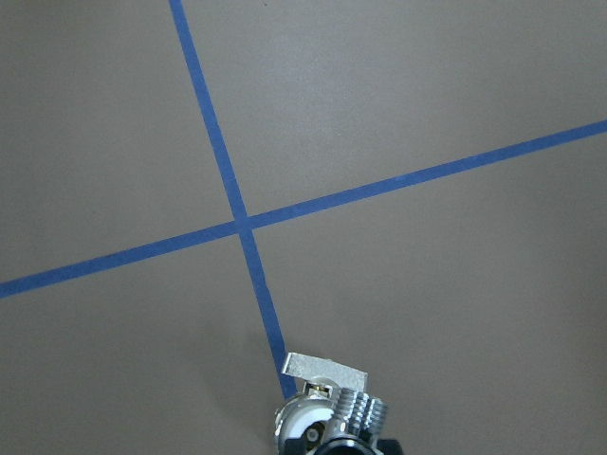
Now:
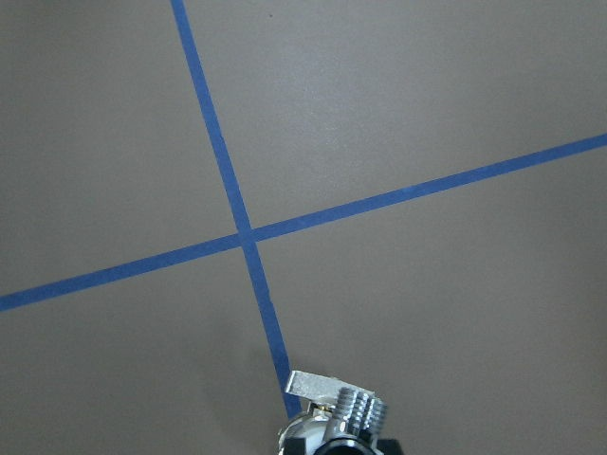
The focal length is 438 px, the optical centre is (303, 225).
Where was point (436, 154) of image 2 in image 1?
[428, 142]
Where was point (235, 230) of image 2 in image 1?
[232, 218]
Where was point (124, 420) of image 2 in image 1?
[125, 402]
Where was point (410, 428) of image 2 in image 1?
[401, 408]
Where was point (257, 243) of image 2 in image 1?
[253, 230]
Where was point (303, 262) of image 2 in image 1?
[298, 248]
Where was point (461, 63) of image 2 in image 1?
[453, 52]
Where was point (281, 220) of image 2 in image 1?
[276, 208]
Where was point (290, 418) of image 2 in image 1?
[286, 398]
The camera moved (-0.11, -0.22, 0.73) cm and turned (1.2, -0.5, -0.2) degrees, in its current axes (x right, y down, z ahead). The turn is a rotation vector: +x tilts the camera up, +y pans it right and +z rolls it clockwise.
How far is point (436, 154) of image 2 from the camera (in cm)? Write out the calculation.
Same point in image 1: (428, 142)
Lens distortion: small
Corrected for the turn = (428, 142) rotated by (-1.2, 0.5, 0.2) degrees = (432, 152)
Shift in x = 432 - 436 = -4 px, too small to triangulate
Estimated depth: about 34.2 cm
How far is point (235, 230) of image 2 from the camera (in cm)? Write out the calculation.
Same point in image 1: (232, 218)
Lens distortion: small
Corrected for the turn = (232, 218) rotated by (-1.2, 0.5, 0.2) degrees = (236, 227)
Shift in y = 227 - 230 = -3 px, too small to triangulate
Estimated depth: about 31.2 cm
